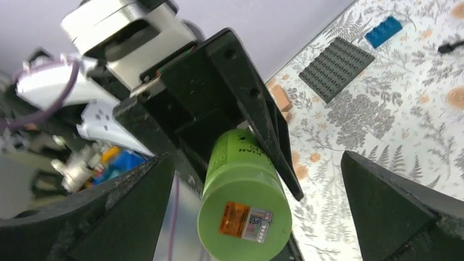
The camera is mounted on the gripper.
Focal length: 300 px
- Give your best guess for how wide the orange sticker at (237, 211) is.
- approx. 13 mm
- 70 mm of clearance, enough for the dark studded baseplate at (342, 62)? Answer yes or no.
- no
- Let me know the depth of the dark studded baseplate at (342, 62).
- approx. 628 mm
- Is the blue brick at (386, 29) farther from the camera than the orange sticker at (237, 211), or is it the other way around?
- the blue brick
